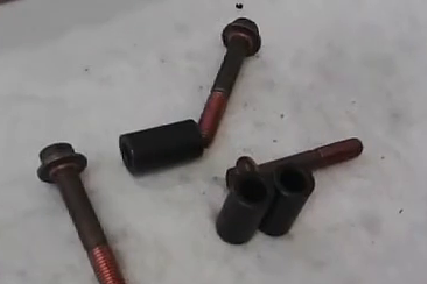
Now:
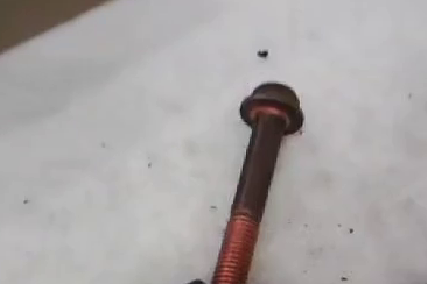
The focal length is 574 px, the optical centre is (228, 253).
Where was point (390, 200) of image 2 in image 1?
[308, 102]
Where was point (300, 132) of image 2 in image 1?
[257, 56]
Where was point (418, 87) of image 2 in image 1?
[334, 42]
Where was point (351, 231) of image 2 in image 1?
[282, 116]
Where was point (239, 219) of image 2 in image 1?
[216, 93]
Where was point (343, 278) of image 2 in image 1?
[274, 140]
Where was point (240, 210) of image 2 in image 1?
[217, 88]
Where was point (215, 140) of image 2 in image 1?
[204, 52]
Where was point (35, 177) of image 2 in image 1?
[90, 56]
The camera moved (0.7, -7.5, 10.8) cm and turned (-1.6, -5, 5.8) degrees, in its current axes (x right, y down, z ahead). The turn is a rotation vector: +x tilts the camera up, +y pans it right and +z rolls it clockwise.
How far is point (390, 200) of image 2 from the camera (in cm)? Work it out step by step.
Same point in image 1: (308, 102)
Lens distortion: small
With the camera's turn undone = (308, 102) rotated by (1.6, 5, -5.8) degrees = (344, 72)
Parallax in y = 72 - 200 = -128 px
Pixels from centre = 72 - 253 = -181 px
Depth = (focal length · move down - pixels from centre · move ahead) / parallax = (574 · (-7.5) - (-181) · 10.8) / (-128) = (-4305 - (-1954.8)) / (-128) = -2350.2 / (-128) = 18.4 cm
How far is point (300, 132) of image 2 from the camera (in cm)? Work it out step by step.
Same point in image 1: (257, 56)
Lens distortion: small
With the camera's turn undone = (257, 56) rotated by (1.6, 5, -5.8) degrees = (287, 32)
Parallax in y = 32 - 132 = -100 px
Pixels from centre = 32 - 253 = -221 px
Depth = (focal length · move down - pixels from centre · move ahead) / parallax = (574 · (-7.5) - (-221) · 10.8) / (-100) = (-4305 - (-2386.8)) / (-100) = -1918.2 / (-100) = 19.2 cm
